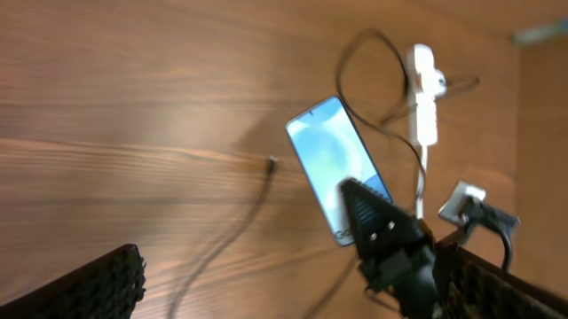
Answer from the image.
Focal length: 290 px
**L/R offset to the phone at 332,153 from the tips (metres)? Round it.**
Right 0.05 meters

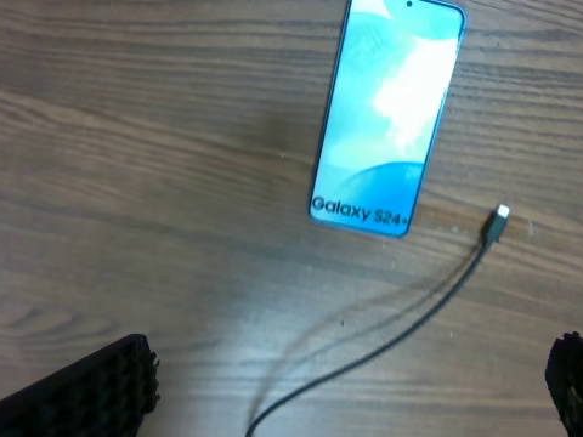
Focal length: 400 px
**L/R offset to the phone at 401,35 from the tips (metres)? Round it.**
Right 0.04 meters

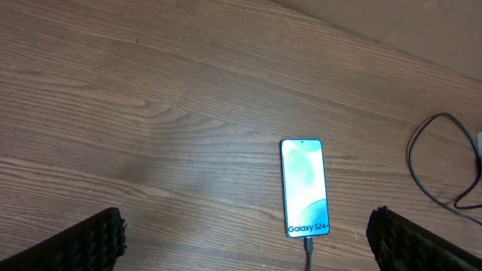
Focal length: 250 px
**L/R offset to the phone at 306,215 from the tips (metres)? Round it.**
Right 0.11 meters

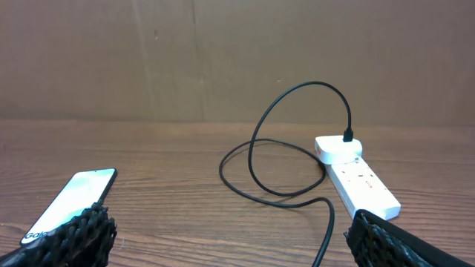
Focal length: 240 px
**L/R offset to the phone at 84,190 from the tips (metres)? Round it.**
Left 0.25 meters

